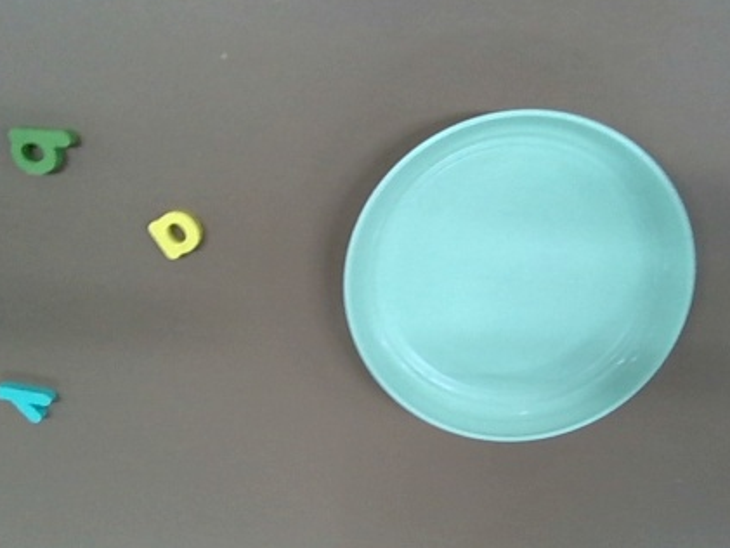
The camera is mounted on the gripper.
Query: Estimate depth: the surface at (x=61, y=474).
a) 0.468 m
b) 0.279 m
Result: a)
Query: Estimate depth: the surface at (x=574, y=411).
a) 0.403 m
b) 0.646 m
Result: a)
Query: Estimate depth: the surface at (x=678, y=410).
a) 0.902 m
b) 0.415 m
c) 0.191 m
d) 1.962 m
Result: b)
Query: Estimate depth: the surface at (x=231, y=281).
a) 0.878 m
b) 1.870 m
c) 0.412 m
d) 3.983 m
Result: c)
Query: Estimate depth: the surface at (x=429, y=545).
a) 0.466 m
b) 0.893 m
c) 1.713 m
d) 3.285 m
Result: a)
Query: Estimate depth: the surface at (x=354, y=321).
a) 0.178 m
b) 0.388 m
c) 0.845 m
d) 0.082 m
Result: b)
